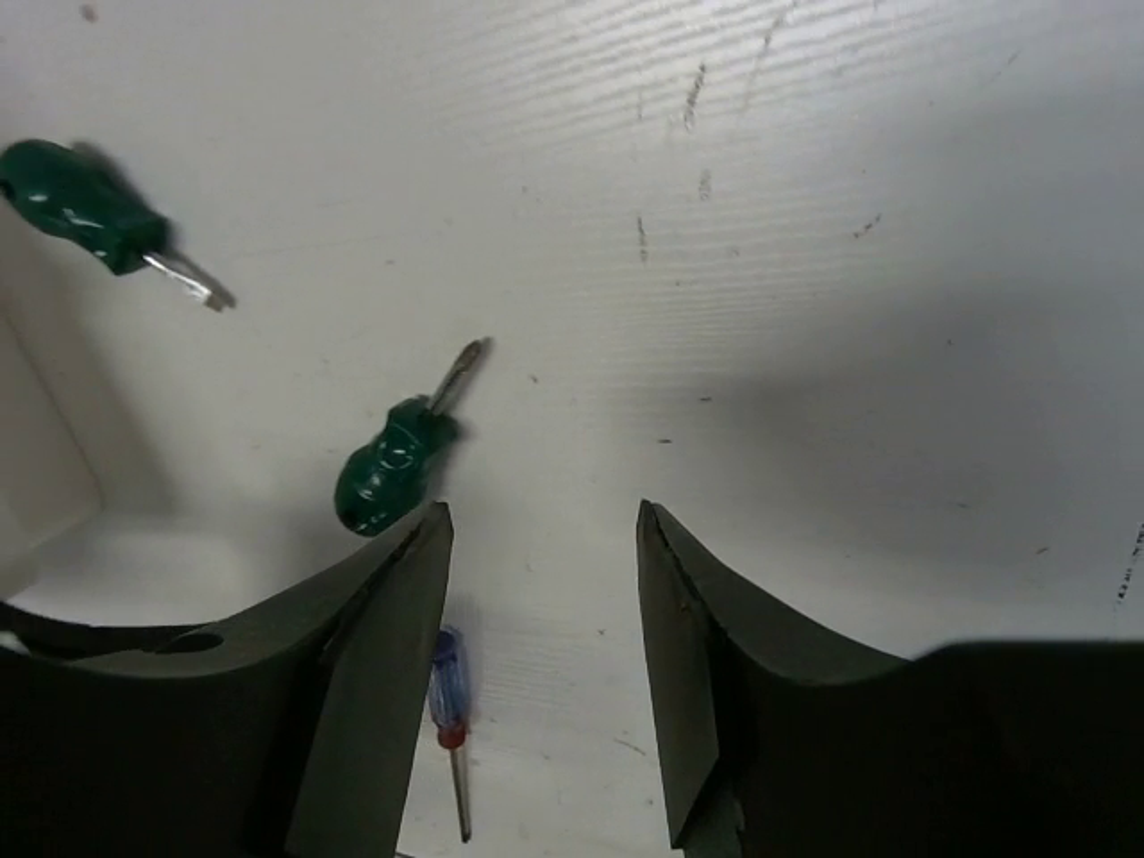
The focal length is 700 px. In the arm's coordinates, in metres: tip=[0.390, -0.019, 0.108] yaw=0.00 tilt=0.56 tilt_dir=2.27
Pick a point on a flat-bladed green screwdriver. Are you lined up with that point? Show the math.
Flat-bladed green screwdriver: at (83, 199)
Where the gripper would land: (668, 365)
Offset right in the image ≈ -0.232 m
Offset up in the image ≈ 0.043 m
Image right, in the arm's axes = (cos(yaw), sin(yaw)) = (cos(0.00), sin(0.00)) = (1.000, 0.000)
Image up, in the arm's axes = (-sin(yaw), cos(yaw)) = (0.000, 1.000)
Move = offset right × image right + offset up × image up = -0.232 × (1.000, 0.000) + 0.043 × (0.000, 1.000) = (-0.232, 0.043) m
Target = tip + move = (0.390, -0.019) + (-0.232, 0.043) = (0.158, 0.024) m
Length of the move = √((-0.232)² + 0.043²) = 0.236 m
Lined up (within 0.02 m)? 0.236 ≥ 0.02, so no
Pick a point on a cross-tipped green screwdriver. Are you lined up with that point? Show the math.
Cross-tipped green screwdriver: at (390, 474)
Where the gripper would land: (668, 365)
Offset right in the image ≈ -0.098 m
Offset up in the image ≈ -0.050 m
Image right, in the arm's axes = (cos(yaw), sin(yaw)) = (cos(0.00), sin(0.00)) = (1.000, 0.000)
Image up, in the arm's axes = (-sin(yaw), cos(yaw)) = (0.000, 1.000)
Move = offset right × image right + offset up × image up = -0.098 × (1.000, 0.000) + (-0.050) × (0.000, 1.000) = (-0.098, -0.050) m
Target = tip + move = (0.390, -0.019) + (-0.098, -0.050) = (0.292, -0.069) m
Length of the move = √((-0.098)² + (-0.050)²) = 0.110 m
Lined up (within 0.02 m)? 0.110 ≥ 0.02, so no
